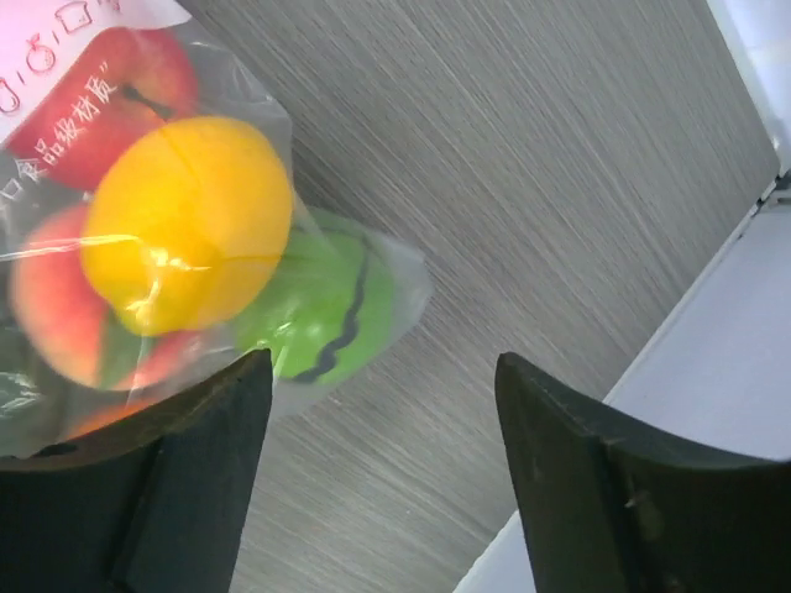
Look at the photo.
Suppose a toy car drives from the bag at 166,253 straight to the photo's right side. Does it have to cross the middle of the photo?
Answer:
yes
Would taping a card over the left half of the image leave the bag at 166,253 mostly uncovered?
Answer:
no
